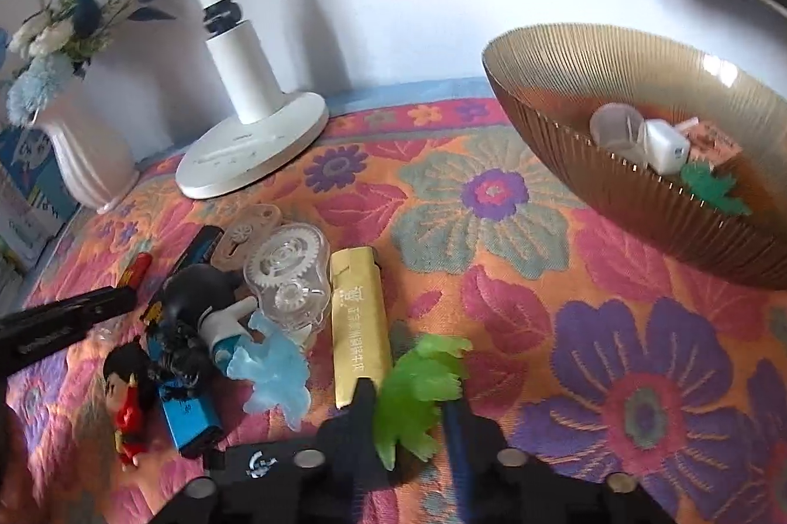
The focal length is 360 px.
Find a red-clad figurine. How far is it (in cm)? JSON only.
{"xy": [129, 385], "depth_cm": 13.6}
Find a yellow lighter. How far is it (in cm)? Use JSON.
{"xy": [359, 319], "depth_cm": 15.1}
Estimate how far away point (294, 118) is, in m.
0.282
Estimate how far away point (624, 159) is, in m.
0.092
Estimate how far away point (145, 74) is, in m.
0.314
